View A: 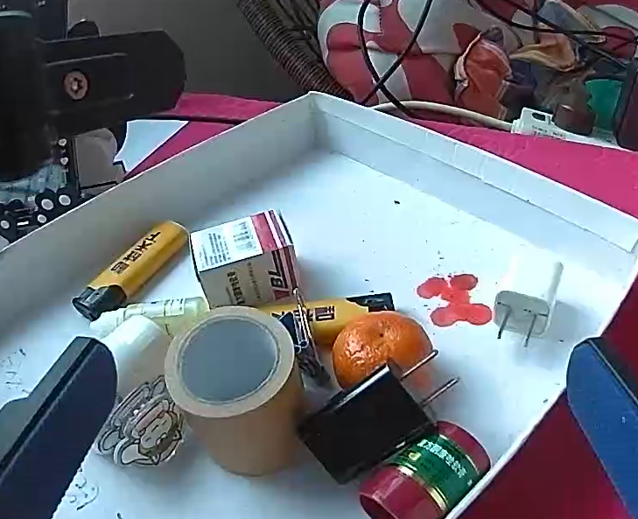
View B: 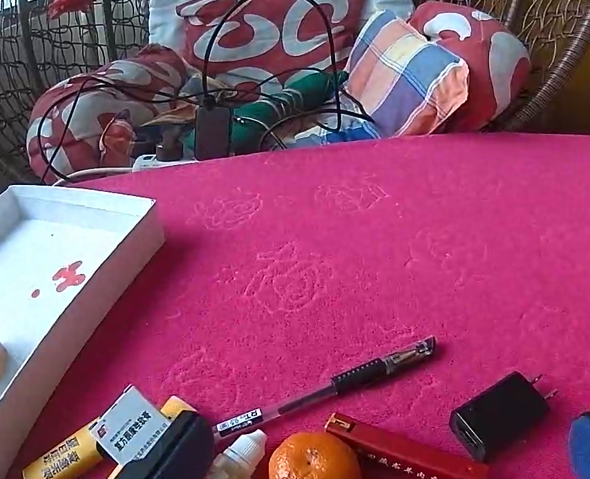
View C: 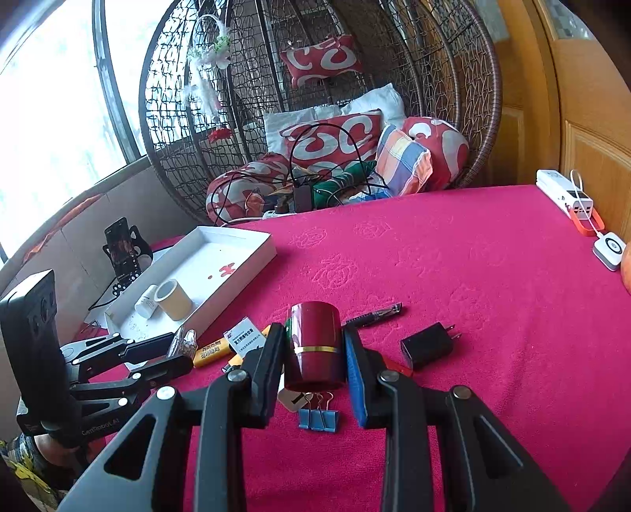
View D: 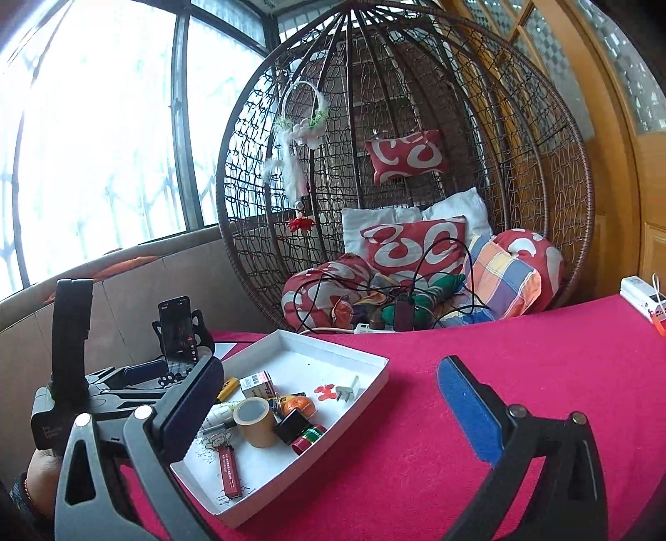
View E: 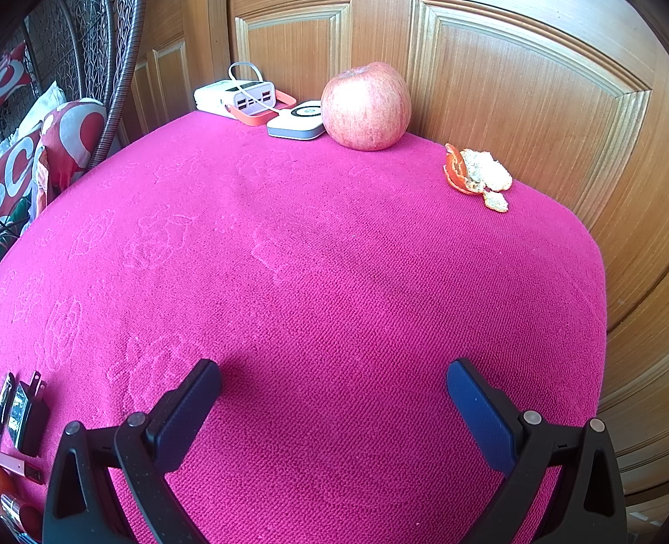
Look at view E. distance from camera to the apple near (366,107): 7.5 inches
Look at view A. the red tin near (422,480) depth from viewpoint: 6.6 inches
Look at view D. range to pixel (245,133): 25.2 inches
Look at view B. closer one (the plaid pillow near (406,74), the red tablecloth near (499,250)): The red tablecloth
